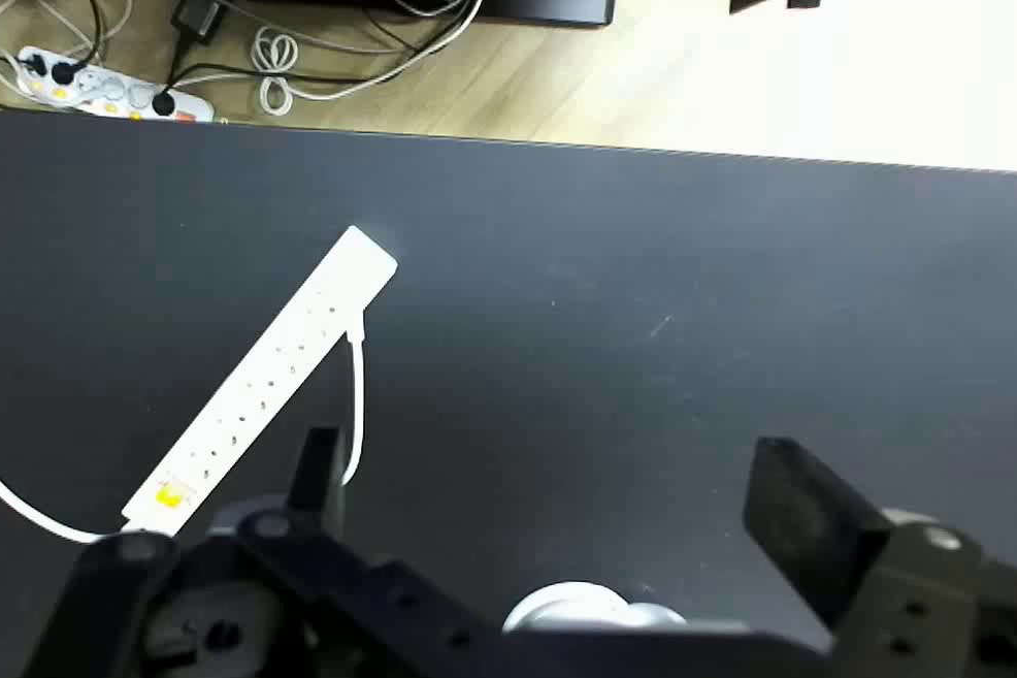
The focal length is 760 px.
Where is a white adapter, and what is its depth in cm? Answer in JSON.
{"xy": [341, 287], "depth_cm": 62.7}
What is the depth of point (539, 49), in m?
1.472
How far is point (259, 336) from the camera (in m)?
0.649
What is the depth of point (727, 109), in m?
1.502
